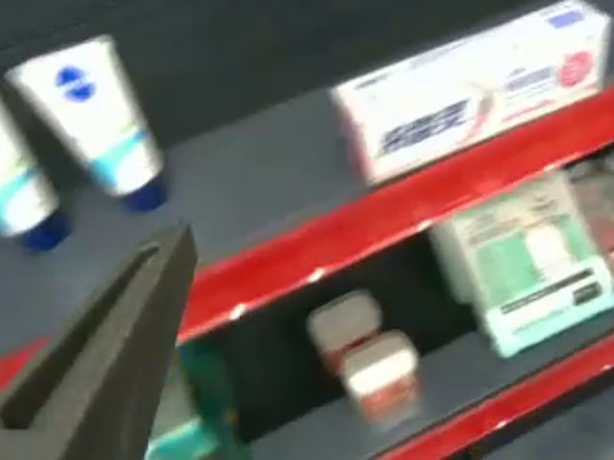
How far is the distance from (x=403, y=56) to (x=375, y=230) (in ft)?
0.583

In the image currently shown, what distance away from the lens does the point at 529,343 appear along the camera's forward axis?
72.7 cm

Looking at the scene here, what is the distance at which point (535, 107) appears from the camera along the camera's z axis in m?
0.440

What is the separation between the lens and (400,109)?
40.8cm

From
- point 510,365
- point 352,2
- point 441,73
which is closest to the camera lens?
point 441,73

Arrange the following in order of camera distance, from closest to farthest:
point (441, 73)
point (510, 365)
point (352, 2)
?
1. point (441, 73)
2. point (352, 2)
3. point (510, 365)

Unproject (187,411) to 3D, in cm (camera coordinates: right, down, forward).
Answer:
(-11.0, 17.1, 59.2)

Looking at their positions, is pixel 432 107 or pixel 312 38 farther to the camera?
pixel 312 38

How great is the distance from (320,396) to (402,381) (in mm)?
127

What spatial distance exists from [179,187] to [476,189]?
0.728 feet

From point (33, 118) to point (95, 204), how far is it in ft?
0.555

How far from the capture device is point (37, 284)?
1.476 ft

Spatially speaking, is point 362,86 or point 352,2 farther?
point 352,2

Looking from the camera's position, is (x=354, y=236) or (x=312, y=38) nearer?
(x=354, y=236)

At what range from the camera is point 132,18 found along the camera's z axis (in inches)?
24.52

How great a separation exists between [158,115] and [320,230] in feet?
0.709

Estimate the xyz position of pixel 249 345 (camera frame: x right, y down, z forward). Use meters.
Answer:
(-0.072, 0.153, 0.834)

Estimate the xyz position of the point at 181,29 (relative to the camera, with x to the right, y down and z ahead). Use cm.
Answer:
(-11.9, -19.6, 64.3)

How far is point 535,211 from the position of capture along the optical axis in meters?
0.753

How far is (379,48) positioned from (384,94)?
15.3 cm

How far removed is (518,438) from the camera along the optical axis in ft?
3.337

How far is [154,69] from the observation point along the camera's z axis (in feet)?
2.053

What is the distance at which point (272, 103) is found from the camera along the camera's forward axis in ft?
1.751
